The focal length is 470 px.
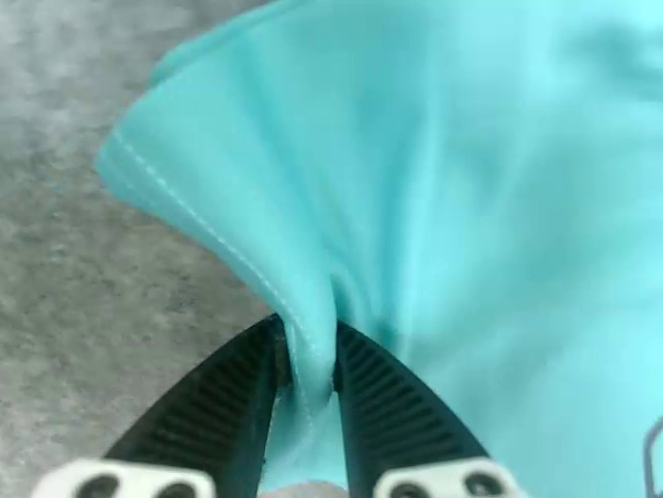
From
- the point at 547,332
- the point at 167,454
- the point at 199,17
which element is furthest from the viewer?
the point at 547,332

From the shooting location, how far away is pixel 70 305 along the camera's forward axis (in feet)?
0.459

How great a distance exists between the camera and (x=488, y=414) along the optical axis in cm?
15.2

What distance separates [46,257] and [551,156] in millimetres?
143

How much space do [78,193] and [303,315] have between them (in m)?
0.068

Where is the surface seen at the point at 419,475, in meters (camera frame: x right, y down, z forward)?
(0.014, 0.036, 0.073)

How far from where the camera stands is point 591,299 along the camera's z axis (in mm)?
142

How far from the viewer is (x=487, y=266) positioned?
0.139 m

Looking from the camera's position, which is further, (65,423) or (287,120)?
(65,423)

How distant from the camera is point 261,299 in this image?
0.477ft

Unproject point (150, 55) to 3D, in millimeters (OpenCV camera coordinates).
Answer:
(-44, -47, 116)

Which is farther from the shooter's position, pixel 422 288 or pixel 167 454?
pixel 422 288

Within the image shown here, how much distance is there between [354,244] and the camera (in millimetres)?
136

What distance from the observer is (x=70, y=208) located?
127mm

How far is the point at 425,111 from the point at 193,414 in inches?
3.57

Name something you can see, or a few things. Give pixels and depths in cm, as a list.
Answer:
- teal shirt [435,208]: 13.2 cm

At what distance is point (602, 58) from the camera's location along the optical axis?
0.396ft
